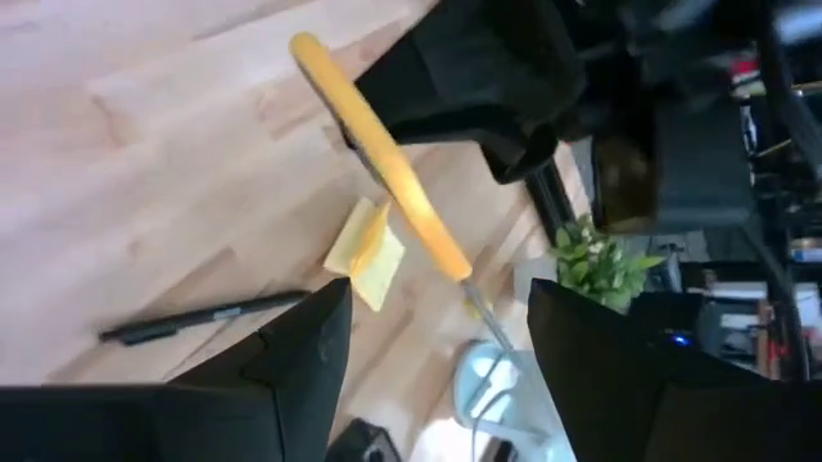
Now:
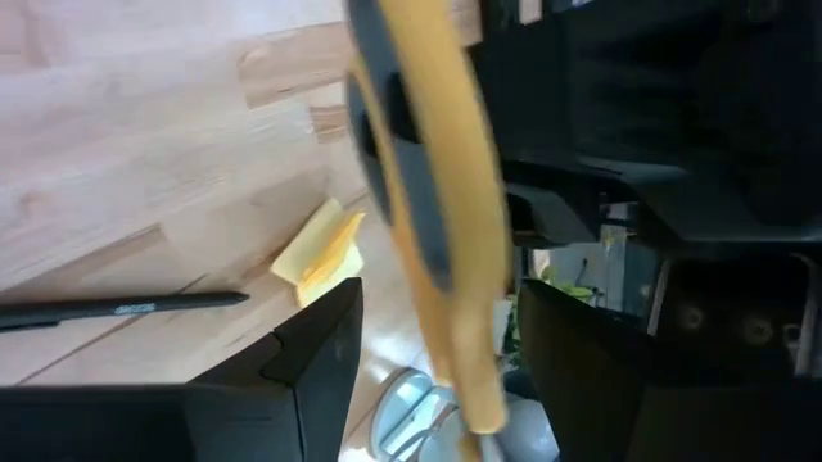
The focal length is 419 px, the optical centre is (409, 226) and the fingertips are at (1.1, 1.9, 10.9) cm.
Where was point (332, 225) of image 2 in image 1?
[367, 219]
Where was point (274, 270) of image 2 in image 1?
[327, 265]
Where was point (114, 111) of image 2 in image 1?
[178, 166]
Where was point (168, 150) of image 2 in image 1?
[222, 188]
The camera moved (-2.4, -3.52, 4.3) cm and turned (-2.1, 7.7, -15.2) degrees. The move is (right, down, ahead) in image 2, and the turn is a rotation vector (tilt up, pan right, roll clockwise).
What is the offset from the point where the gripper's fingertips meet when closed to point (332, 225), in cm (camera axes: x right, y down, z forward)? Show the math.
Same point in image 1: (367, 219)
Lens distortion: small
Without the rotation = (367, 219) rotated by (2.1, -7.7, 15.2) degrees = (315, 185)
Shift in y = 185 − 225 = -40 px
Pixels from centre = 185 − 226 = -41 px
Depth = (focal length × move down − pixels from centre × move ahead) ÷ shift = (419 × (-3.52) − (-41) × 4.3) ÷ (-40) = (-1474.88 − (-176.3)) ÷ (-40) = -1298.58 ÷ (-40) = 32.5 cm
Right of the camera = (x − centre x) × depth ÷ focal length = (332 − 409) × 32.5 ÷ 419 = -6.0 cm
Down from the camera = (y − centre y) × depth ÷ focal length = (225 − 226) × 32.5 ÷ 419 = -0.1 cm
Offset = (right, down, depth) − fingertips = (-6.0, -0.1, 32.5) − (1.1, 1.9, 10.9) = (-7.1, -2.0, 21.6) cm
Would closing now pinch that exact spot? no
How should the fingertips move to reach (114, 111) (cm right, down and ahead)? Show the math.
Same point in image 1: (178, 166)
Lens distortion: small
Without the rotation = (178, 166) rotated by (2.1, -7.7, 15.2) degrees = (126, 72)
Shift in y = 72 − 111 = -39 px
Pixels from centre = 72 − 226 = -154 px
Depth = (focal length × move down − pixels from centre × move ahead) ÷ shift = (419 × (-3.52) − (-154) × 4.3) ÷ (-39) = (-1474.88 − (-662.2)) ÷ (-39) = -812.68 ÷ (-39) = 20.8 cm
Right of the camera ≈ -14.9 cm
Down from the camera ≈ -5.8 cm
Offset = (right, down, depth) − fingertips = (-14.9, -5.8, 20.8) − (1.1, 1.9, 10.9) = (-16.0, -7.7, 9.9) cm
Would closing now pinch that exact spot? no
